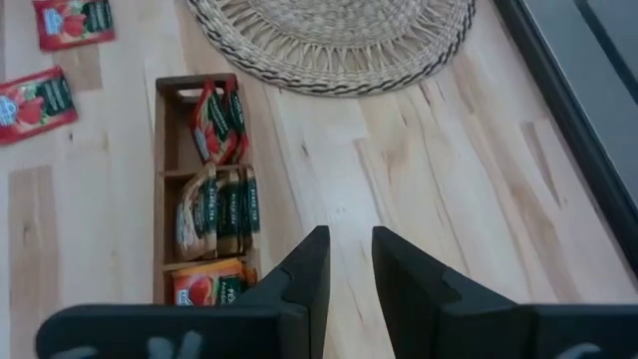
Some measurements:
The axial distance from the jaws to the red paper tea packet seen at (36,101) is 22.6 cm.
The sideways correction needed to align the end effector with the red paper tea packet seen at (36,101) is 28.7 cm left.
